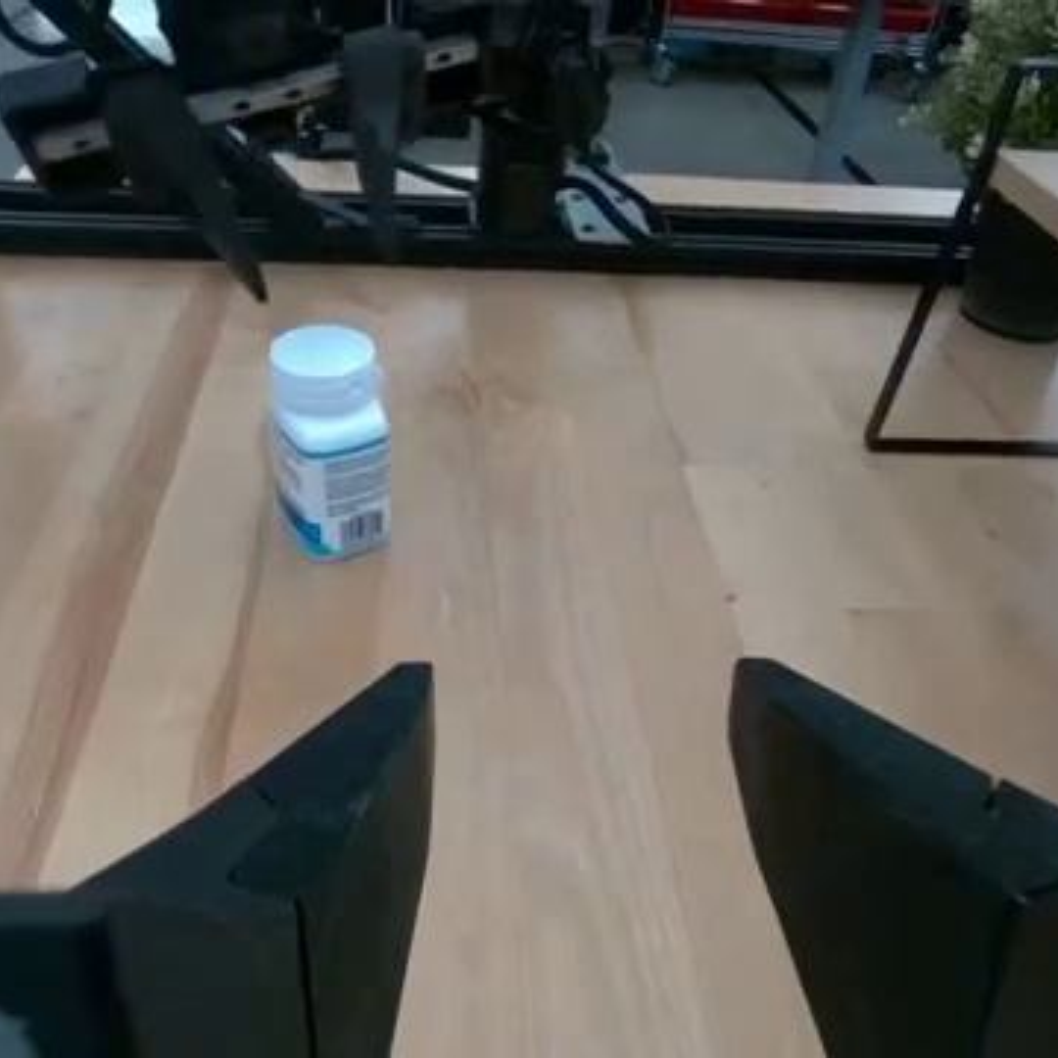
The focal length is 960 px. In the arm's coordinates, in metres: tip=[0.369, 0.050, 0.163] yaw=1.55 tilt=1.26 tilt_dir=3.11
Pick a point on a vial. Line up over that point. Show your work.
Vial: pixel (330, 439)
Spot straight below the gripper: below the image
Error right in the image ≈ -0.068 m
Error up in the image ≈ 0.231 m
Image right, in the arm's axes = (cos(yaw), sin(yaw)) = (cos(1.55), sin(1.55)) = (0.021, 1.000)
Image up, in the arm's axes = (-sin(yaw), cos(yaw)) = (-1.000, 0.021)
Move = error right * image right + error up * image up = -0.068 * (0.021, 1.000) + 0.231 * (-1.000, 0.021) = (-0.232, -0.063) m
Target = tip + move = (0.369, 0.050) + (-0.232, -0.063) = (0.137, -0.013) m
Distance to move = sqrt((-0.232)^2 + (-0.063)^2) = 0.240 m
Lined up before moving (within 0.02 m)? 0.240 >= 0.02, so no
